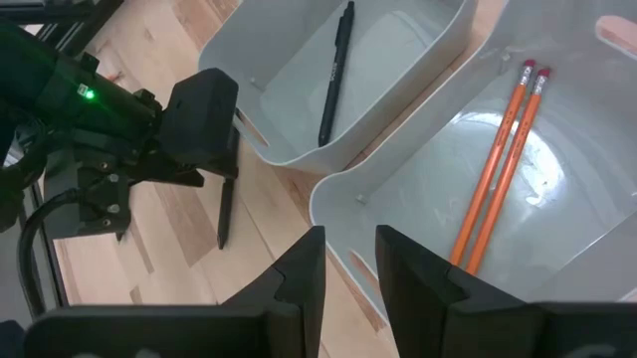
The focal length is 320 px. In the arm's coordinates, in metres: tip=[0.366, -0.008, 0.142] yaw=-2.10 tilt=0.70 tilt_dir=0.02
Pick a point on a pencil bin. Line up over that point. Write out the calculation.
Pencil bin: pixel (271, 48)
Spot straight below the gripper: (414, 246)
Error right in the picture ≈ -0.114 m
Error up in the picture ≈ 0.180 m
Picture right, in the arm's axes = (cos(yaw), sin(yaw)) = (cos(-2.10), sin(-2.10)) = (-0.505, -0.863)
Picture up, in the arm's axes = (-sin(yaw), cos(yaw)) = (0.863, -0.505)
Move = error right · picture right + error up · picture up = -0.114 · (-0.505, -0.863) + 0.180 · (0.863, -0.505) = (0.213, 0.007) m
New position = tip + move = (0.366, -0.008) + (0.213, 0.007) = (0.579, -0.001) m
Distance to move = √(0.213² + 0.007²) = 0.213 m
Lined up before moving (within 0.02 m)? 0.213 ≥ 0.02, so no
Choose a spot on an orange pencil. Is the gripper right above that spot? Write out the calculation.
Orange pencil: pixel (523, 130)
Spot straight below the gripper: (414, 246)
Error right in the picture ≈ 0.080 m
Error up in the picture ≈ 0.078 m
Picture right, in the arm's axes = (cos(yaw), sin(yaw)) = (cos(-2.10), sin(-2.10)) = (-0.505, -0.863)
Picture up, in the arm's axes = (-sin(yaw), cos(yaw)) = (0.863, -0.505)
Move = error right · picture right + error up · picture up = 0.080 · (-0.505, -0.863) + 0.078 · (0.863, -0.505) = (0.027, -0.108) m
New position = tip + move = (0.366, -0.008) + (0.027, -0.108) = (0.393, -0.116) m
Distance to move = √(0.027² + (-0.108)²) = 0.111 m
Lined up (within 0.02 m)? 0.111 ≥ 0.02, so no
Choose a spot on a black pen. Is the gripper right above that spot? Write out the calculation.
Black pen: pixel (345, 23)
Spot straight below the gripper: (414, 246)
Error right in the picture ≈ -0.048 m
Error up in the picture ≈ 0.203 m
Picture right, in the arm's axes = (cos(yaw), sin(yaw)) = (cos(-2.10), sin(-2.10)) = (-0.505, -0.863)
Picture up, in the arm's axes = (-sin(yaw), cos(yaw)) = (0.863, -0.505)
Move = error right · picture right + error up · picture up = -0.048 · (-0.505, -0.863) + 0.203 · (0.863, -0.505) = (0.199, -0.061) m
New position = tip + move = (0.366, -0.008) + (0.199, -0.061) = (0.565, -0.069) m
Distance to move = √(0.199² + (-0.061)²) = 0.208 m
Lined up (within 0.02 m)? 0.208 ≥ 0.02, so no
